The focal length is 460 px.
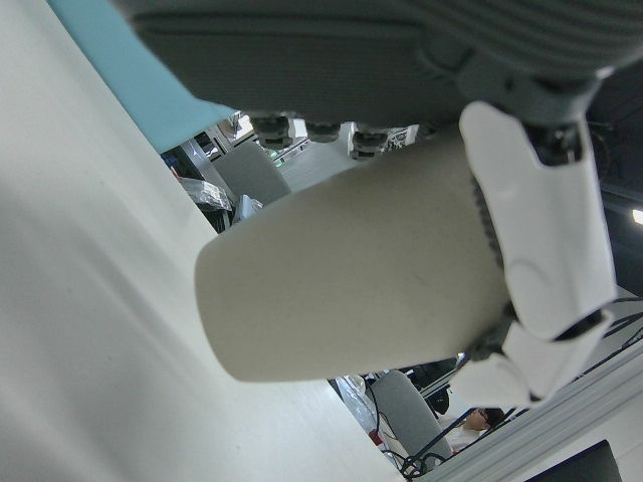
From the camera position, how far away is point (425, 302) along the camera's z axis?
0.358ft

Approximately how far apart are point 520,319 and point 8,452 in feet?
0.443

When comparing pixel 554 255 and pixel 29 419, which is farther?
pixel 29 419

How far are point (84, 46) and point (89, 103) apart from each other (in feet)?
0.331

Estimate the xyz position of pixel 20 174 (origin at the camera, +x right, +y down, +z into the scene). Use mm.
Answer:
(-137, -29, 209)

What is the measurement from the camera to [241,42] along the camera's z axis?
0.074m

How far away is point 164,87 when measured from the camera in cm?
43.2

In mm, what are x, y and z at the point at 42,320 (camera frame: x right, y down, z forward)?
(-101, 29, 167)

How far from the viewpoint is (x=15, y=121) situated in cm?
23.3

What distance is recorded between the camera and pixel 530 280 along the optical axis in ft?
0.277

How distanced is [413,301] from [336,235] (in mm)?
25

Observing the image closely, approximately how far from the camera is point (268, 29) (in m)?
0.072

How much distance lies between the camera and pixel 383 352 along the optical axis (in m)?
0.117

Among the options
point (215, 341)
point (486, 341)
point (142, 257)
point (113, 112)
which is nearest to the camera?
point (486, 341)

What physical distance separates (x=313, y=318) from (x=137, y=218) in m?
0.229

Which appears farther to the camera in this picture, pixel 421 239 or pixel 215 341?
pixel 215 341

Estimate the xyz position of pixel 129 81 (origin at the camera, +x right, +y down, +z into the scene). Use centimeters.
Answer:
(-17.9, -14.5, 42.8)

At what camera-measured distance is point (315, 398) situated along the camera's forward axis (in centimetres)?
46.7

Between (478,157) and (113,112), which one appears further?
(113,112)

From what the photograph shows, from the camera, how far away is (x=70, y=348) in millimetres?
172

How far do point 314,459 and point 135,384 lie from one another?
203mm

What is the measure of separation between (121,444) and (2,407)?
0.157ft

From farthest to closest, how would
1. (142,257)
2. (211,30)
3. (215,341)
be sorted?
1. (142,257)
2. (215,341)
3. (211,30)
